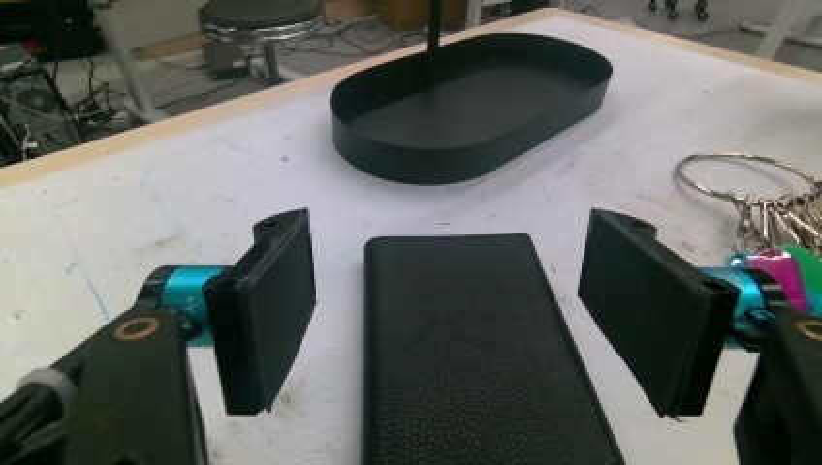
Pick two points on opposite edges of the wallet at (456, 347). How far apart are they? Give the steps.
Actual size ≈ 9.1 cm
Edges: (366, 347), (575, 349)
Apparent size = sqrt((575 - 366)^2 + (349 - 347)^2) = 209 px
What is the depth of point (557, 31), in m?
0.576
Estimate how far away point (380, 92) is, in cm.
39.9
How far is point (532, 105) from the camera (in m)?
0.404
